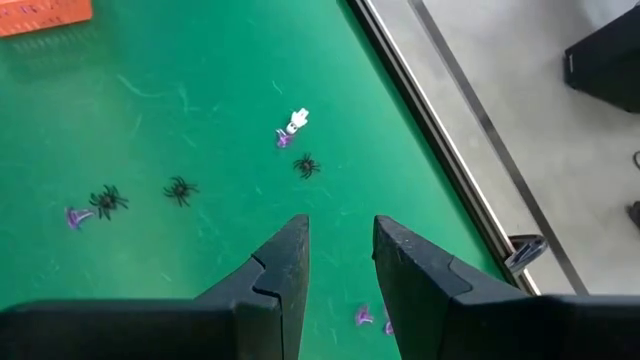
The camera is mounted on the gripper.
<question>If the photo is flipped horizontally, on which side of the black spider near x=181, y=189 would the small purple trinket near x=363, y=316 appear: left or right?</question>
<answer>left</answer>
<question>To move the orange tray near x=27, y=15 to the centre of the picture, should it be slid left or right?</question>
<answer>right</answer>
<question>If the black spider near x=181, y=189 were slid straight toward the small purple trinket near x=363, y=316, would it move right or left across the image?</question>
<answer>right</answer>
